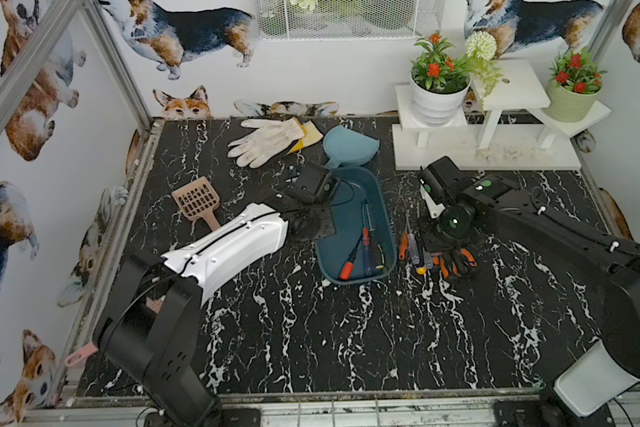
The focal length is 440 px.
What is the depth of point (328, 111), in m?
1.266
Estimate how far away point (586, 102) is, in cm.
95.8
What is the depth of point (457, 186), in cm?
70.5
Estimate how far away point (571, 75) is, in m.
0.944
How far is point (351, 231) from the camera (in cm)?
96.9
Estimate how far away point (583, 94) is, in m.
0.934
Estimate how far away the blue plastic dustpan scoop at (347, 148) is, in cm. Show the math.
Endpoints: (322, 138), (372, 158)
Physical size ≈ 14.5 cm
Size in pixels = √((372 − 322)² + (158 − 138)²) = 54 px
Depth = focal length × physical size ÷ size in pixels = 440 × 14.5 ÷ 54 = 118.1 cm
